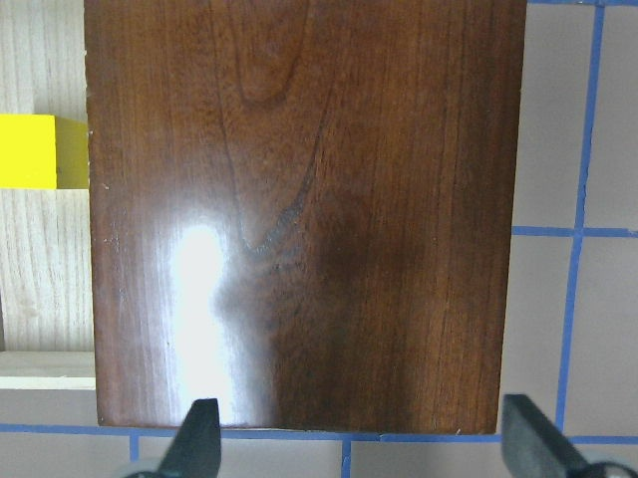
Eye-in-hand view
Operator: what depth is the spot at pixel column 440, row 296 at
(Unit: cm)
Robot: approx. 28.8 cm
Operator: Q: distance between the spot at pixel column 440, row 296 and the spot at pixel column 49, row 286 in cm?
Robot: approx. 30.7 cm
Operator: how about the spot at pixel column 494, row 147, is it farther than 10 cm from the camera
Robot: yes
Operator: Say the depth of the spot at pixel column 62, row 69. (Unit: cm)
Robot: approx. 35.5 cm
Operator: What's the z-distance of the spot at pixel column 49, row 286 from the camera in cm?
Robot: approx. 37.4 cm
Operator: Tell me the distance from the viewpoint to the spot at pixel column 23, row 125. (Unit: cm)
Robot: approx. 31.0 cm
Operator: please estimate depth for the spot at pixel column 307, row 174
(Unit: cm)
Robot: approx. 27.8 cm
